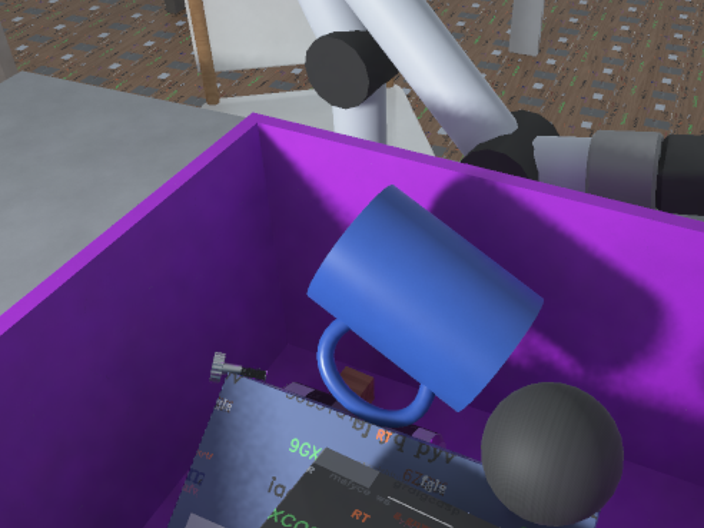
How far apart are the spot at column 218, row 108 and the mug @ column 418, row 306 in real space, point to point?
approx. 1312 millimeters
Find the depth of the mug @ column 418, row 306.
approx. 393 millimeters
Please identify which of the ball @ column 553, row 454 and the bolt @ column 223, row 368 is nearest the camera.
the ball
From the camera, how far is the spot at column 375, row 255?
approx. 396 millimeters
